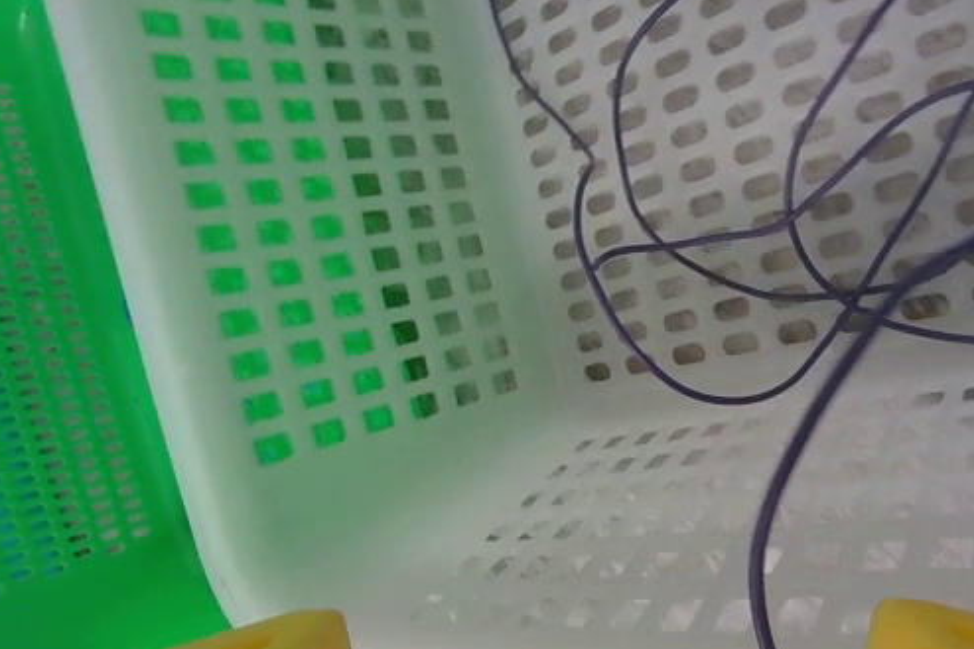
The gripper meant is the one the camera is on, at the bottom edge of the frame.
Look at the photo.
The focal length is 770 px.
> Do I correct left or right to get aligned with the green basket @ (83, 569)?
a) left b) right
a)
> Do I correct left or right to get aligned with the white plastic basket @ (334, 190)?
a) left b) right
a)
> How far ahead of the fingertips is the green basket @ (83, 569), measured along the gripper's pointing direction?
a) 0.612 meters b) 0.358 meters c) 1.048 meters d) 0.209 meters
d)
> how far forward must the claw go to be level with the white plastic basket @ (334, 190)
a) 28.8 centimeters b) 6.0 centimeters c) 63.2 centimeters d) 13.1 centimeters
d)
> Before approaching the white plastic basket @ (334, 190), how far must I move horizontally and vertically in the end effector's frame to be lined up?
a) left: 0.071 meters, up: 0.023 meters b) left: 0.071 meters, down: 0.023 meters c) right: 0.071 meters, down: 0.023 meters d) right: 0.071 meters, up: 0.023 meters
a)
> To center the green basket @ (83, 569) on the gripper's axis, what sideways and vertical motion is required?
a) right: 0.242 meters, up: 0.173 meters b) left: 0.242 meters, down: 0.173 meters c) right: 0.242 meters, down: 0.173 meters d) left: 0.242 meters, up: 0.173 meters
b)
